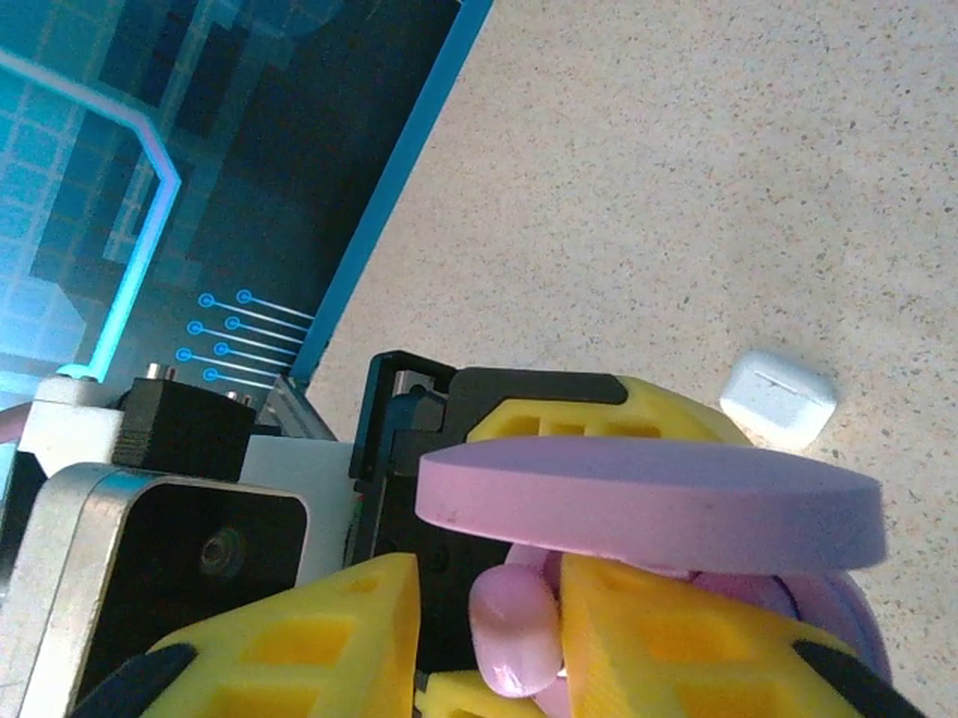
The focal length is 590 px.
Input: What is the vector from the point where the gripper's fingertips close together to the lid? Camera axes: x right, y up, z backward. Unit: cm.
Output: (1.5, 2.1, 3.4)
